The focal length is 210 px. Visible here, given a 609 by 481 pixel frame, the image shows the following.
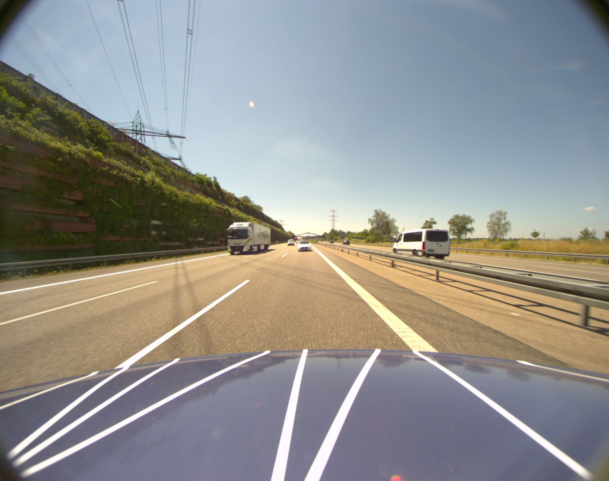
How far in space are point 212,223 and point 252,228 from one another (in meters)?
15.3

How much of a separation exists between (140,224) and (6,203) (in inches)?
365

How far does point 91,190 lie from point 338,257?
21.0 metres

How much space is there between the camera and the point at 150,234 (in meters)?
22.7

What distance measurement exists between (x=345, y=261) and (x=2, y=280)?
59.4ft

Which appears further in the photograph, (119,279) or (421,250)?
(421,250)

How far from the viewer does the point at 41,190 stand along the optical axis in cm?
1388

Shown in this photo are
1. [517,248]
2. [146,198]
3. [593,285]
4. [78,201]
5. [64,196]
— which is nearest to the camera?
[593,285]

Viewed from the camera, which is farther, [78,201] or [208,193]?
[208,193]

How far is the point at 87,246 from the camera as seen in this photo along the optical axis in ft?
53.1

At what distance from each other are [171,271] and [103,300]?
629 cm

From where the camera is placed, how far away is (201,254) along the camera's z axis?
26589mm

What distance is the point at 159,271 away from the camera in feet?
40.9

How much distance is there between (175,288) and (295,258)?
11.6 m

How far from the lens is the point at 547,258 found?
71.0ft

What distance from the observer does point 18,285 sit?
29.7ft

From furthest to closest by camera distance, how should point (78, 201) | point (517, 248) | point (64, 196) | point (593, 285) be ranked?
1. point (517, 248)
2. point (78, 201)
3. point (64, 196)
4. point (593, 285)

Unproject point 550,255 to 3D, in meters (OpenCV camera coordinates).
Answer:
(22.53, 1.14, 19.65)

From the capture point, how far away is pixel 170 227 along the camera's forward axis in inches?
1048

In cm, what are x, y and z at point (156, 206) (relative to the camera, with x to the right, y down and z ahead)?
(-1713, -414, 2454)

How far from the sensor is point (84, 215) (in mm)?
16376

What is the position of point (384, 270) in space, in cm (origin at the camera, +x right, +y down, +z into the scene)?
(405, 143, 1094)
